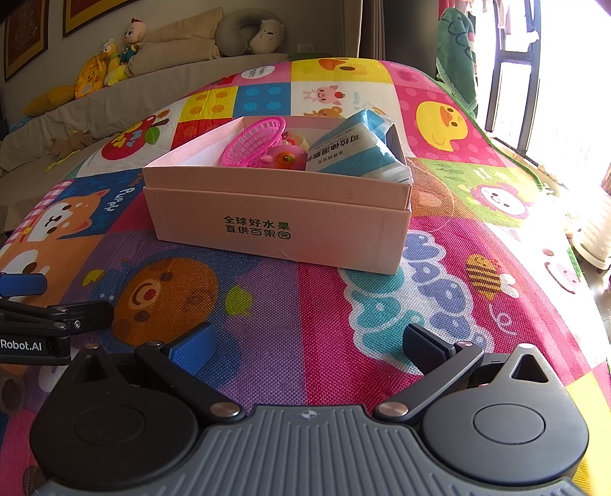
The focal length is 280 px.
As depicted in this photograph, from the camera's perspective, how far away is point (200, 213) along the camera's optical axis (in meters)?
0.194

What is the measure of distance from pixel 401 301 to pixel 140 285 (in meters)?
0.182

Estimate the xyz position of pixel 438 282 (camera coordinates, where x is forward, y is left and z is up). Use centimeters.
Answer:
(18.6, -9.1, -1.7)

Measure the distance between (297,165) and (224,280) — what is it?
4.47 inches

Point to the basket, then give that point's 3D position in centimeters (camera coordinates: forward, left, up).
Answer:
[254, 141], at (29.1, 5.9, 12.8)

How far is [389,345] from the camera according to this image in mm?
148

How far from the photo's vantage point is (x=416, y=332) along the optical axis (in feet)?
0.387

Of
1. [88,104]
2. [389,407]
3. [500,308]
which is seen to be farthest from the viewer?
[88,104]

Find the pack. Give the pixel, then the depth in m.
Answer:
(351, 153), 0.179 m

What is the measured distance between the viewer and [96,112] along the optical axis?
39.51 inches

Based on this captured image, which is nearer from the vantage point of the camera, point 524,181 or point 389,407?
point 389,407

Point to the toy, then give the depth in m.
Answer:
(286, 157), 0.231 m

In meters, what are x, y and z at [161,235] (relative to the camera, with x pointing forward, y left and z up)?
(0.220, 0.125, 0.019)

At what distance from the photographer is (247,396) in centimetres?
12.4

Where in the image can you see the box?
(275, 214)

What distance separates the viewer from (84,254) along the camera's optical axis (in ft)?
0.695

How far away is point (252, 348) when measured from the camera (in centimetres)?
14.7

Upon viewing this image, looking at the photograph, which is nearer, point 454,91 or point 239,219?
point 239,219

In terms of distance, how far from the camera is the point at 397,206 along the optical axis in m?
0.161

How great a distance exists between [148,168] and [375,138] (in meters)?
0.166

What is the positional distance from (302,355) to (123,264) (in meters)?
0.166
